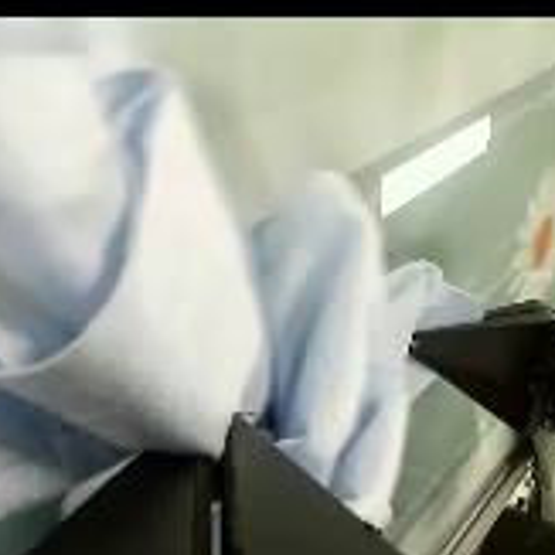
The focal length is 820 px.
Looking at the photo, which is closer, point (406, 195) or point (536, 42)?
point (406, 195)

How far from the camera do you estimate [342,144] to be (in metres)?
0.377

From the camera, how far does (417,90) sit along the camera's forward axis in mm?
424

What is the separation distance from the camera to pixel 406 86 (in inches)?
16.31

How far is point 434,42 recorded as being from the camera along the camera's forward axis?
16.83 inches

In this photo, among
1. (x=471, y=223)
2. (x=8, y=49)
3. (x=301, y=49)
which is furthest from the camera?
(x=471, y=223)

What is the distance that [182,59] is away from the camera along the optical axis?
278mm

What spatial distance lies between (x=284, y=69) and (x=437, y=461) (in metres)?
0.331

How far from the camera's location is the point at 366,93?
1.253ft

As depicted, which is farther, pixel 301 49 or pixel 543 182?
pixel 543 182

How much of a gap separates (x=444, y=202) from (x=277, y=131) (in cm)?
17.9

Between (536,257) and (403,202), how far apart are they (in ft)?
0.811

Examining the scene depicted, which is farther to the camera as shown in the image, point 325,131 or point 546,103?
point 546,103

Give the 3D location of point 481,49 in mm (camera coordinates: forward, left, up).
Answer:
(478, -115, 129)

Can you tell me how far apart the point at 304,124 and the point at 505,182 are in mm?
253

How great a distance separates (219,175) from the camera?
1.012ft

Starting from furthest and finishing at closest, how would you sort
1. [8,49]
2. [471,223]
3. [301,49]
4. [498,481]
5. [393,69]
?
[498,481], [471,223], [393,69], [301,49], [8,49]

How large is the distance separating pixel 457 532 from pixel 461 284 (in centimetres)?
21.3

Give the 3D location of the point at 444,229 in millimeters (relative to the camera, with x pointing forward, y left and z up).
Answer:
(492, -98, 28)

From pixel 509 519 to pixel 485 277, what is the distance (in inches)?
9.53

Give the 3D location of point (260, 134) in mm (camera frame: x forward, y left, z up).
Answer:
(324, 7, 56)

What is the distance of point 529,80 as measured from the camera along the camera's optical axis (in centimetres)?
55.1

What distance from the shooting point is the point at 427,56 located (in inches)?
16.71
